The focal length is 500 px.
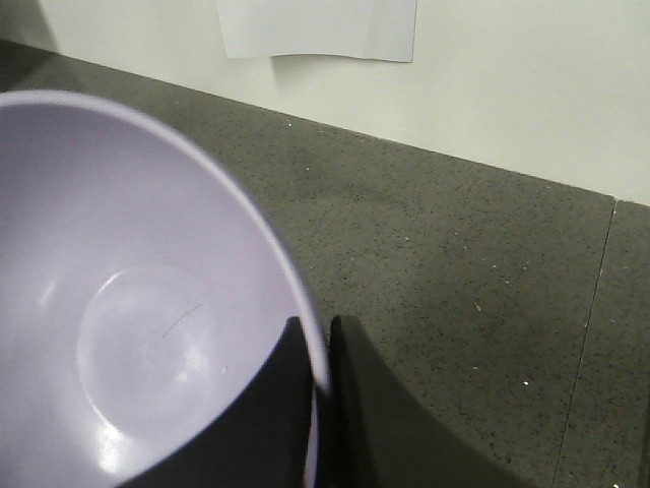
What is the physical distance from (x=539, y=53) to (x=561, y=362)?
0.940 ft

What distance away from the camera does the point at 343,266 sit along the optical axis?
527 millimetres

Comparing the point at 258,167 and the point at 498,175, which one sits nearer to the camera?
the point at 498,175

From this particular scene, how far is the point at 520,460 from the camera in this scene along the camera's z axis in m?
0.395

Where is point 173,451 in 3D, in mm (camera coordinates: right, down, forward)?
(-44, 65, 148)

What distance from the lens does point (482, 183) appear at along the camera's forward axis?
0.586 m

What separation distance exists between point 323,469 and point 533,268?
1.521 ft

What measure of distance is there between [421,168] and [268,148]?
0.200 meters

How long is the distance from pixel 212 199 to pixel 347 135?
54.6cm

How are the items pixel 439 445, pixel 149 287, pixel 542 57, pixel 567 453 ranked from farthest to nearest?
1. pixel 542 57
2. pixel 567 453
3. pixel 149 287
4. pixel 439 445

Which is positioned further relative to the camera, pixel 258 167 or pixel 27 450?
pixel 258 167

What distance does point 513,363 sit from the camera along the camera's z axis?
1.459 ft

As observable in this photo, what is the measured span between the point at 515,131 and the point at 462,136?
6.0 cm

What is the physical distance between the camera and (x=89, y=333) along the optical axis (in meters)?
0.159

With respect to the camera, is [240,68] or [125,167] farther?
[240,68]

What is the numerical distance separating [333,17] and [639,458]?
48.4 cm

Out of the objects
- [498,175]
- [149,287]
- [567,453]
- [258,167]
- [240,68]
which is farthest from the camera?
[240,68]

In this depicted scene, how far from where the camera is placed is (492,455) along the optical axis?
0.398 m

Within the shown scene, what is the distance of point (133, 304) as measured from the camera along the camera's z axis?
15.5cm

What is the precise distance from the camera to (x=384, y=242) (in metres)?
0.544

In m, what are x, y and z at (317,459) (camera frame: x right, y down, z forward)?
(-0.001, 0.042, 0.093)

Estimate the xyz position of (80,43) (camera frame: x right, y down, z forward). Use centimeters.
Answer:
(-38.6, -29.9, 81.1)

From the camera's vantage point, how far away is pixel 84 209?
0.147m
